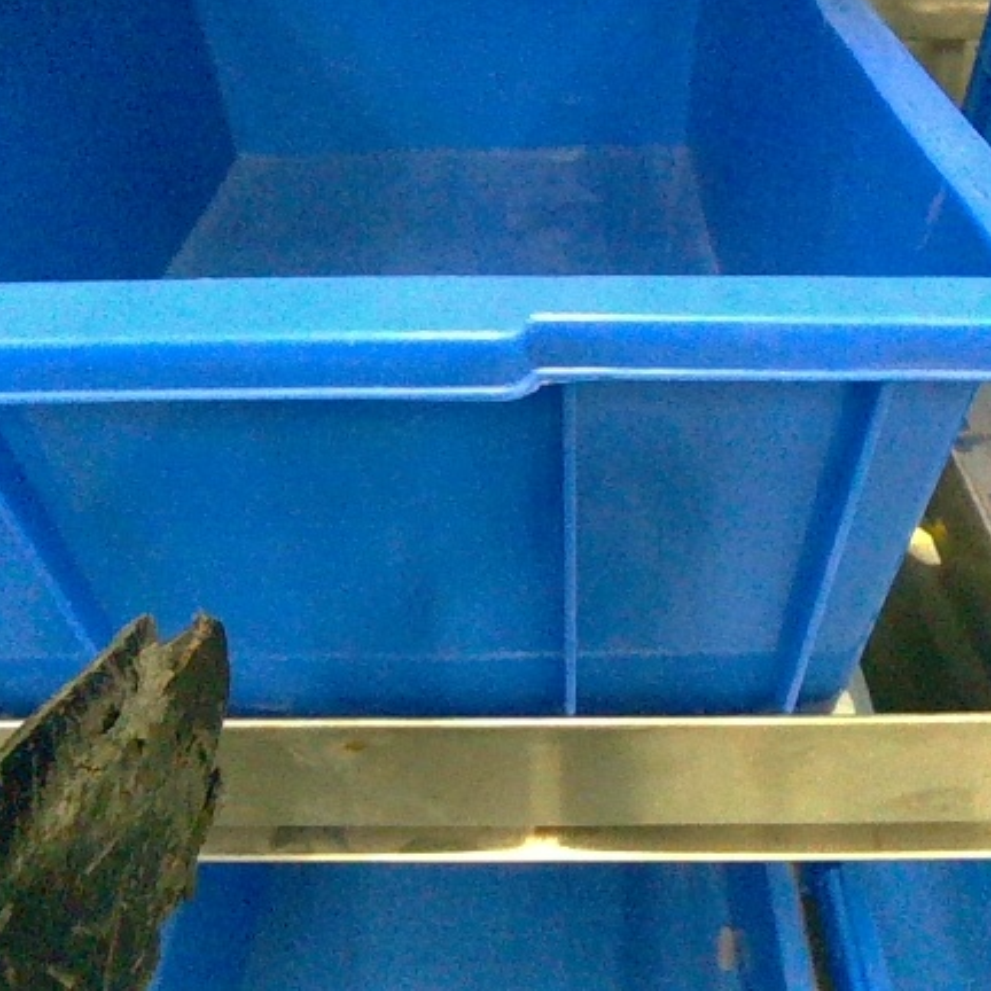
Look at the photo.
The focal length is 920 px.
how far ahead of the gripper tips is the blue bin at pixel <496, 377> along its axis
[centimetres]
7.9
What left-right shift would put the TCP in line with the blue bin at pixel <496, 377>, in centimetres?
2.0 to the left
